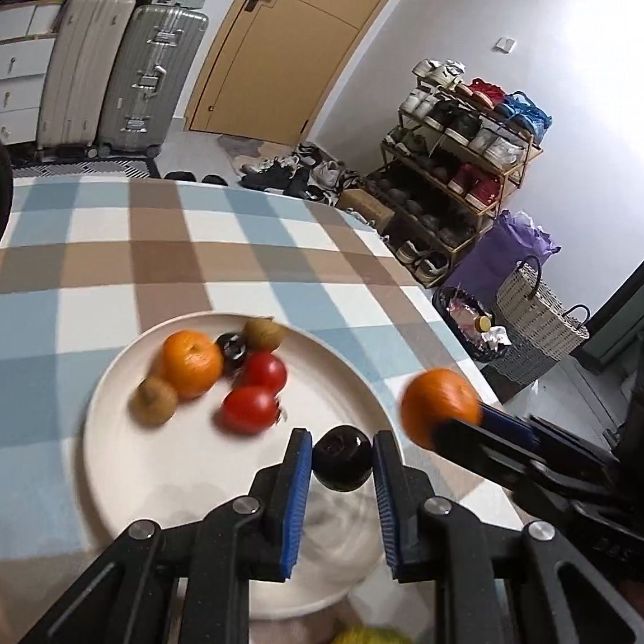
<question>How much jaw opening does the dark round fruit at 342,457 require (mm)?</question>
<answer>25</answer>
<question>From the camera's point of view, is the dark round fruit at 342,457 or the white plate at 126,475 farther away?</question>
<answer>white plate</answer>
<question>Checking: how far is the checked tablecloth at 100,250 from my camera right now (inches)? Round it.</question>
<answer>11</answer>
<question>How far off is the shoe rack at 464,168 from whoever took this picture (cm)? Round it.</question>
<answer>153</answer>
